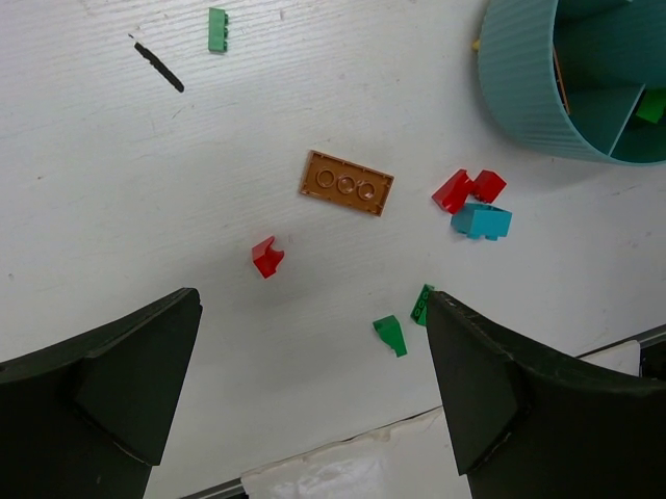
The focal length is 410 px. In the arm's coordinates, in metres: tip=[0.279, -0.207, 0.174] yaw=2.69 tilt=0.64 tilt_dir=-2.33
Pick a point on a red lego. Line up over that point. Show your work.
Red lego: at (266, 259)
Where the gripper would land: (272, 216)
Error right in the picture ≈ -0.007 m
Error up in the picture ≈ -0.025 m
Picture right, in the arm's axes = (cos(yaw), sin(yaw)) = (cos(2.69), sin(2.69)) = (-0.900, 0.436)
Picture up, in the arm's axes = (-sin(yaw), cos(yaw)) = (-0.436, -0.900)
Move = error right × picture right + error up × picture up = -0.007 × (-0.900, 0.436) + (-0.025) × (-0.436, -0.900) = (0.017, 0.019) m
Target = tip + move = (0.279, -0.207) + (0.017, 0.019) = (0.296, -0.188) m
Length of the move = √(0.017² + 0.019²) = 0.025 m
Lined up before moving (within 0.02 m)? 0.025 ≥ 0.02, so no
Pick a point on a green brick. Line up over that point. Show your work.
Green brick: at (219, 20)
Where the gripper would land: (272, 216)
Error right in the picture ≈ -0.029 m
Error up in the picture ≈ 0.129 m
Picture right, in the arm's axes = (cos(yaw), sin(yaw)) = (cos(2.69), sin(2.69)) = (-0.900, 0.436)
Picture up, in the arm's axes = (-sin(yaw), cos(yaw)) = (-0.436, -0.900)
Move = error right × picture right + error up × picture up = -0.029 × (-0.900, 0.436) + 0.129 × (-0.436, -0.900) = (-0.030, -0.129) m
Target = tip + move = (0.279, -0.207) + (-0.030, -0.129) = (0.249, -0.336) m
Length of the move = √((-0.030)² + (-0.129)²) = 0.132 m
Lined up before moving (within 0.02 m)? 0.132 ≥ 0.02, so no
